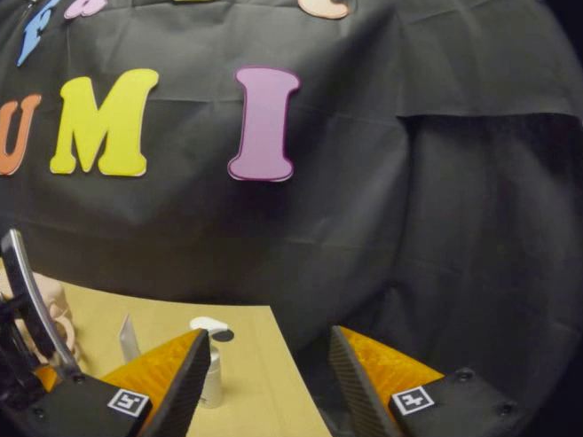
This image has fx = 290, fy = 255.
farther from camera: pixel (232,417) or pixel (114,227)? Reply in plain English.
Answer:
When pixel (232,417) and pixel (114,227) are compared by camera distance, the farther is pixel (114,227).
Determine the distance from pixel (453,258) to pixel (208,289). (Unit: mm) Reply in plain English.
Answer:
Taking depth into account, pixel (453,258) and pixel (208,289) are 685 mm apart.
Where along the depth axis is pixel (290,31), counting from the camera, in mm? Reply in plain English.
Answer:
Relative to the camera, pixel (290,31) sits at a depth of 688 mm.
Judging from the image, how far is pixel (311,55) from pixel (232,417), in mm? Reply in plain English.
Answer:
The estimated distance from pixel (232,417) to pixel (311,55) is 982 mm.
In the actual world, pixel (290,31) is how far from pixel (224,167), in mm? Reply in plain English.
Answer:
The vector from pixel (290,31) to pixel (224,167) has a length of 507 mm.
What's the distance from my viewpoint to pixel (208,289), in mm? Reply in plain English.
Answer:
Pixel (208,289) appears at a camera distance of 781 mm.
